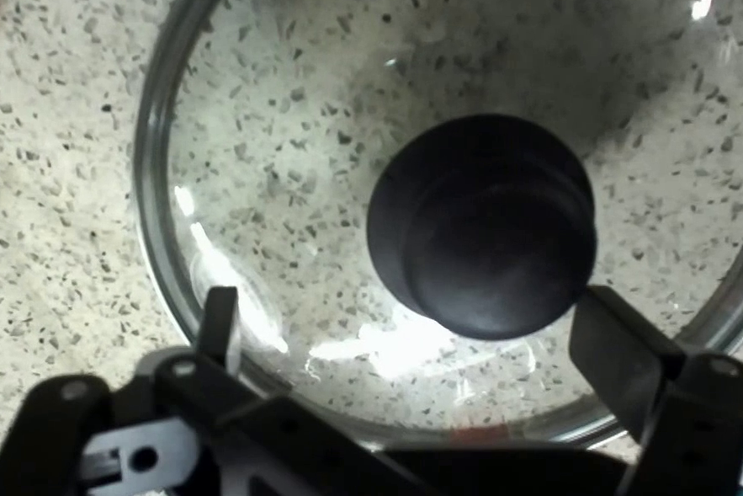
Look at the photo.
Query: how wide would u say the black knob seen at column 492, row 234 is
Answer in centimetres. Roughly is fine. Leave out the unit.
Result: 5
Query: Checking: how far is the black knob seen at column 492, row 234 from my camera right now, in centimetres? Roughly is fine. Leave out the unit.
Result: 13
